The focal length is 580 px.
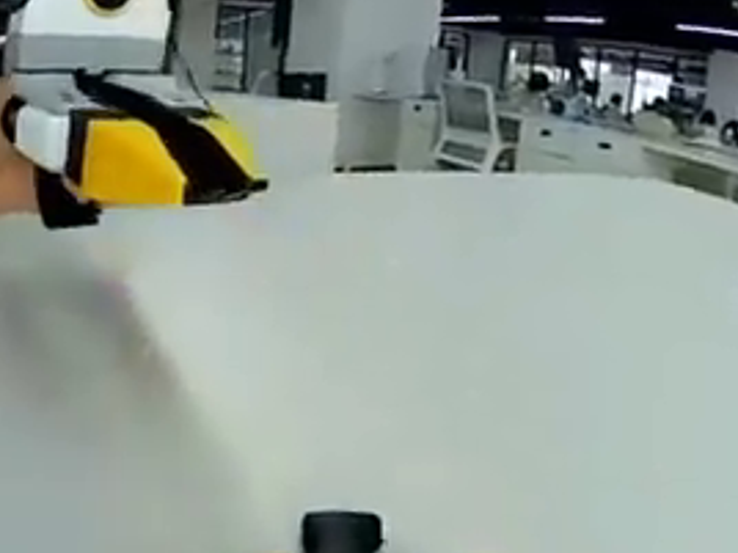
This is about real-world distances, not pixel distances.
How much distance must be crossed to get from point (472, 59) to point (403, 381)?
19.616ft

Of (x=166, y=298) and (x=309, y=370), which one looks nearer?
(x=309, y=370)

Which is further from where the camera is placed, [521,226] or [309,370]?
[521,226]

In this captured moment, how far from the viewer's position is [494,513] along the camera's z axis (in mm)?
160

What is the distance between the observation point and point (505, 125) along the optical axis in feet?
10.946

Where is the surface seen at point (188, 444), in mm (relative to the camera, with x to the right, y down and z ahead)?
(-61, 56, 182)

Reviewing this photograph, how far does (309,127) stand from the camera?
86.59 inches

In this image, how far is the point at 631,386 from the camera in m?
0.240

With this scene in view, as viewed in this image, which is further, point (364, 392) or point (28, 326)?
point (28, 326)

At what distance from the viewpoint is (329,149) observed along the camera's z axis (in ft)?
7.400

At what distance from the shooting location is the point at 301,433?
195mm

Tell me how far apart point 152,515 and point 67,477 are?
3.6cm

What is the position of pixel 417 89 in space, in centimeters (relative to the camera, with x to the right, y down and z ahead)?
(37.5, -149.4, 444.1)

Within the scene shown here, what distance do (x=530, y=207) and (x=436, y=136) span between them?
325.7cm

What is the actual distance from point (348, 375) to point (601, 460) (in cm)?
10.6

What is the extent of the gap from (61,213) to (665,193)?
2.789 ft

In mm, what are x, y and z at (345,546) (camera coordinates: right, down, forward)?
(-6, 65, 129)

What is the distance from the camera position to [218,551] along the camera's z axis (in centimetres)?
13.9

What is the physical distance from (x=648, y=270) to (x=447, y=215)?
0.187m

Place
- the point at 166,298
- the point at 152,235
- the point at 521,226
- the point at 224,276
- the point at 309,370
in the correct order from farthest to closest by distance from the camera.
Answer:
the point at 521,226 → the point at 152,235 → the point at 224,276 → the point at 166,298 → the point at 309,370

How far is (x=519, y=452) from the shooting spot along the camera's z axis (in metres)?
0.191

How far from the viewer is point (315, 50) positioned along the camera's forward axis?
16.382 ft

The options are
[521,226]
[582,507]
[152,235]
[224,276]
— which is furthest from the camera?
[521,226]
